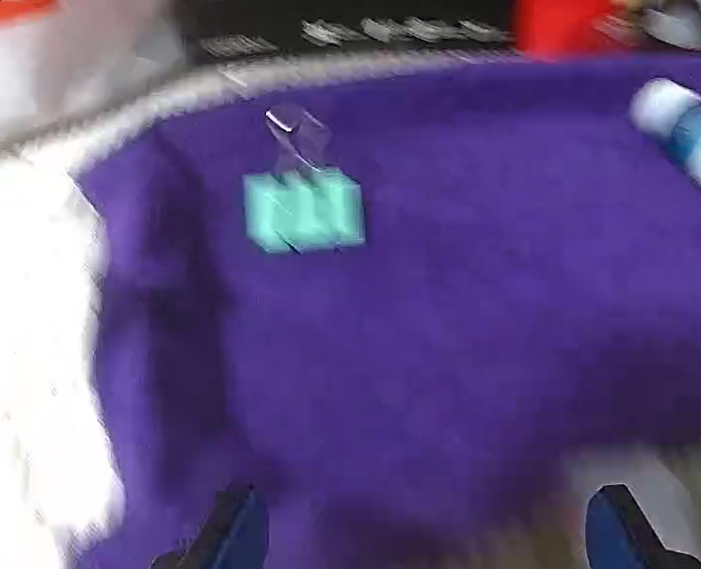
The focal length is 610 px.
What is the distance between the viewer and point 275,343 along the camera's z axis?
0.22m

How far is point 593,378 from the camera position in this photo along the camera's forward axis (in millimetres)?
204

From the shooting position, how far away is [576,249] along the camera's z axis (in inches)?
9.67

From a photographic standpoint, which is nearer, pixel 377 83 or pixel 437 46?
pixel 377 83

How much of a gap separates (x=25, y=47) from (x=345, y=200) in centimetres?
19.5

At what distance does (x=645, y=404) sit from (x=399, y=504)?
0.10 m

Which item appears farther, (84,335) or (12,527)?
(84,335)

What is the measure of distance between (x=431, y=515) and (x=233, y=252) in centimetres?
13.8

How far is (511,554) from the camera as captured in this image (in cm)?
16.8

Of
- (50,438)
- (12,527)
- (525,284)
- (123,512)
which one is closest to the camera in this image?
(123,512)

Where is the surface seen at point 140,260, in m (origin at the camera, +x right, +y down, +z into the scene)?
(-0.075, -0.009, 0.207)

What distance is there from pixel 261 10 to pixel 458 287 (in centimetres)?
22.5

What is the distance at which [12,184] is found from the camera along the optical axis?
30.9 cm

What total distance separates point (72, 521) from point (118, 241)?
102 mm

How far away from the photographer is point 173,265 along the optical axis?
0.704 ft

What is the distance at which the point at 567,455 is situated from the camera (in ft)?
0.61

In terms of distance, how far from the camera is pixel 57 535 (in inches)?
7.08

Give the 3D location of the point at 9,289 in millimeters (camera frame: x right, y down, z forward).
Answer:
(-163, -1, 257)

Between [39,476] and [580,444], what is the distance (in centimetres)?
19.5

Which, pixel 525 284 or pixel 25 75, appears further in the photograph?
pixel 25 75

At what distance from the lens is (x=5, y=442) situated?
20.5 centimetres

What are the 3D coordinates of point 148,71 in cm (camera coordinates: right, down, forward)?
(-12.7, -13.2, 34.5)

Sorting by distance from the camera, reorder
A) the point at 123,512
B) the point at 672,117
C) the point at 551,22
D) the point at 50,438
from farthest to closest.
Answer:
the point at 551,22 > the point at 672,117 > the point at 50,438 > the point at 123,512
